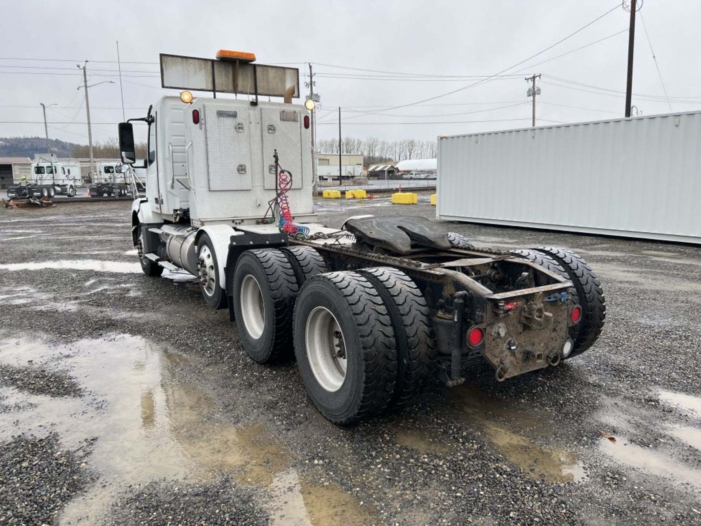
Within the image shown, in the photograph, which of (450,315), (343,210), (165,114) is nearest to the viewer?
(450,315)

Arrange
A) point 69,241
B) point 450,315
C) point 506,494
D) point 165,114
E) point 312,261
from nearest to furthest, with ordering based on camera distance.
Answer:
point 506,494 → point 450,315 → point 312,261 → point 165,114 → point 69,241

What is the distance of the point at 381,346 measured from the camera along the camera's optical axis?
11.0ft

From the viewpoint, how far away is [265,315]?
15.7ft

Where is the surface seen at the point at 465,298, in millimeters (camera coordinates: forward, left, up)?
(3363, -751, -234)

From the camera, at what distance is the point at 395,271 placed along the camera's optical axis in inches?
147

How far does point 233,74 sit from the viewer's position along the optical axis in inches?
288

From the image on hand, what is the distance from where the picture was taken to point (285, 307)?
4641mm

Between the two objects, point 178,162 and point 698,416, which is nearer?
point 698,416

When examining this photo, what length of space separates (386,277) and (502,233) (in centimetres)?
1316

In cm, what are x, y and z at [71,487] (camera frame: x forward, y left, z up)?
(307, 166, -134)

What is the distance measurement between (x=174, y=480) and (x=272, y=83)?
590 cm

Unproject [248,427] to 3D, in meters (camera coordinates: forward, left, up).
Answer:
(3.78, 0.75, -1.20)

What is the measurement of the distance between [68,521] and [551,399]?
3.44 m

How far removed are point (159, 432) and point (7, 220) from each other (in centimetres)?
2290

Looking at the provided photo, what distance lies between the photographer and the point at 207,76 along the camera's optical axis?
285 inches

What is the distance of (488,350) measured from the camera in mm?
3316

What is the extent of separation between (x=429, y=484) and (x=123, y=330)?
461 centimetres

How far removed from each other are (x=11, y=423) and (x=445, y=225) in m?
16.4

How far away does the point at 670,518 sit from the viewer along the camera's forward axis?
271 centimetres

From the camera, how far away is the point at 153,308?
730cm

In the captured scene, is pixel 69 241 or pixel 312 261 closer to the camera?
pixel 312 261

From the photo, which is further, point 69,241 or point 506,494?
point 69,241
